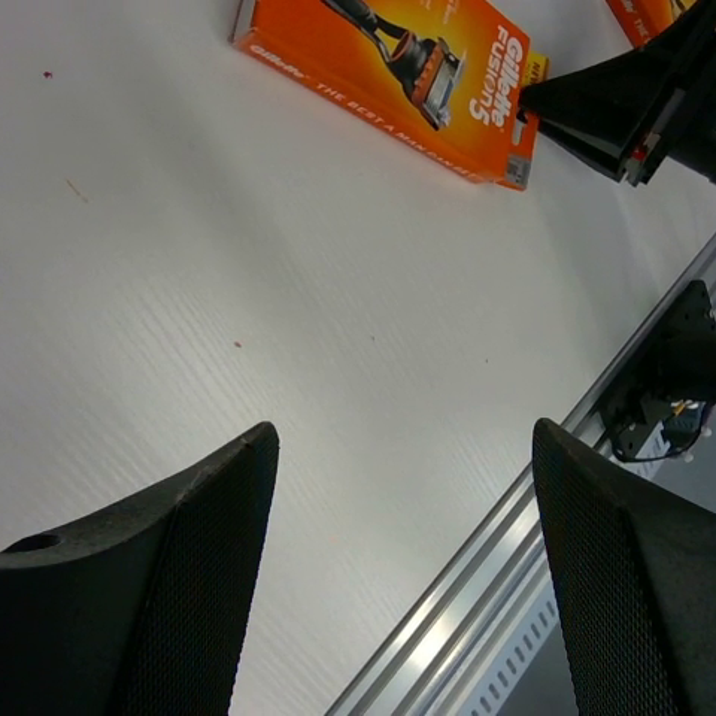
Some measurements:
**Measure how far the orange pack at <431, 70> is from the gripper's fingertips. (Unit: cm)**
Around 26.0 centimetres.

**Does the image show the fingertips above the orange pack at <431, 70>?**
No.

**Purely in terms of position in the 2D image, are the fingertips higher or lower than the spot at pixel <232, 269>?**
Lower.

